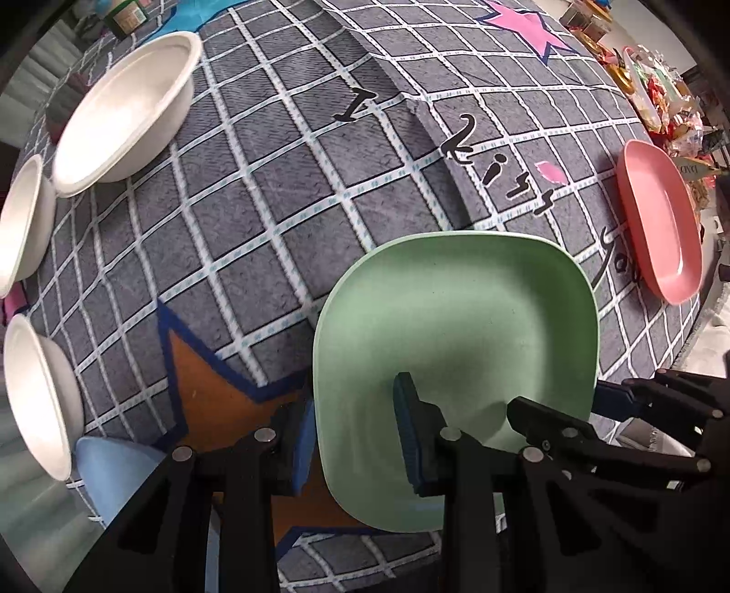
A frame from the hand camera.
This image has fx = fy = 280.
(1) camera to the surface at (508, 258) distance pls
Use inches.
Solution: ~4.4 in
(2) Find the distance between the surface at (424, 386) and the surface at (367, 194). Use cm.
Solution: ~9.8 cm
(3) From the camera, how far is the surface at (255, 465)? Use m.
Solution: ~0.063 m
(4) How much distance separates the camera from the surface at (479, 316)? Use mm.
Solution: ~120 mm
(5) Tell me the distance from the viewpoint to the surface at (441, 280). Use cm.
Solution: ~11.7 cm
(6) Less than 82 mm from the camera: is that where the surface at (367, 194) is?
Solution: no
